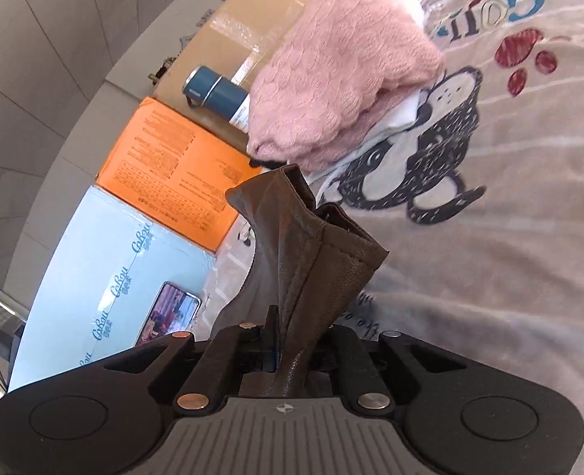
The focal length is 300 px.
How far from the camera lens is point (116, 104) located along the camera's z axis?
3.357m

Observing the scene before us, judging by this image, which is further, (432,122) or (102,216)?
(102,216)

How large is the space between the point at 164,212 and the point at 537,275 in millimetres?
577

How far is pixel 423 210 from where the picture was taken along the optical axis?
16.7 cm

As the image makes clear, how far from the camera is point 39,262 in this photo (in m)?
3.117

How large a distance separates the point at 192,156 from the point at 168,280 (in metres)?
0.233

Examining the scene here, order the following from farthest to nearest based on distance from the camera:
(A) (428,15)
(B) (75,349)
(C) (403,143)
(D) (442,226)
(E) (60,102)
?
(E) (60,102), (B) (75,349), (A) (428,15), (C) (403,143), (D) (442,226)

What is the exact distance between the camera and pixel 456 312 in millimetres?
113

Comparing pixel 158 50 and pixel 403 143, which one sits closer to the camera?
pixel 403 143

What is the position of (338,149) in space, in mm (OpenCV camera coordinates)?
(43, -80, 272)

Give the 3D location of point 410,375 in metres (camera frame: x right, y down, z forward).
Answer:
(0.029, 0.033, 0.065)

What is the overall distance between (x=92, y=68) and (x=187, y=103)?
352.5cm

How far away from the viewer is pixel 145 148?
1.686 ft

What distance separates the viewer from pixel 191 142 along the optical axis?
0.537 m

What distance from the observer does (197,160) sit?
54.9 cm

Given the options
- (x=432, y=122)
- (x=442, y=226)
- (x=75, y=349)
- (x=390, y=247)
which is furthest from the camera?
(x=75, y=349)

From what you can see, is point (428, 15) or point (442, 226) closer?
point (442, 226)

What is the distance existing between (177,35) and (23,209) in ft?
10.373

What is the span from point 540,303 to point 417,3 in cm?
34.6

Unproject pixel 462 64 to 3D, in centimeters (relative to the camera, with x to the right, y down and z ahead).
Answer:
(13.9, -13.9, 19.2)

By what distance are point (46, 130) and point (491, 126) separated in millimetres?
3892

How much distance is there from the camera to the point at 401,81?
0.193 meters

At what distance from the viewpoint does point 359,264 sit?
3.35 inches
